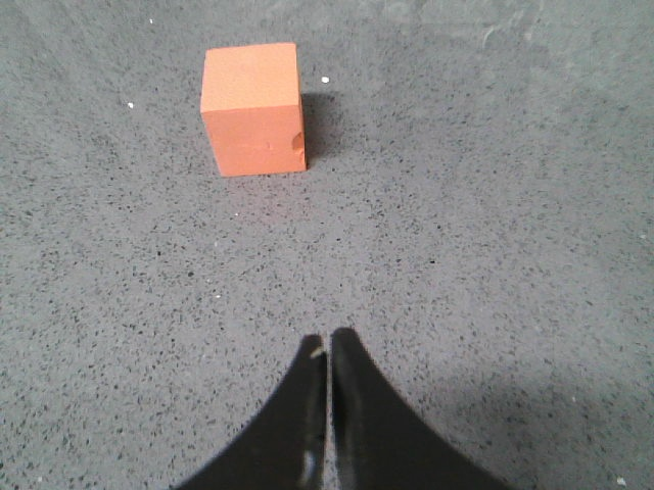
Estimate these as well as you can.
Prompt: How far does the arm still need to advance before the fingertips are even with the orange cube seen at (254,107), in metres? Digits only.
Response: 0.210

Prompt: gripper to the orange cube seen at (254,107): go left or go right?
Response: left

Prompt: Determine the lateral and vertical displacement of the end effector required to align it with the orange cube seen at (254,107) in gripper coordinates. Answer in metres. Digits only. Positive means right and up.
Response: (-0.043, 0.037)

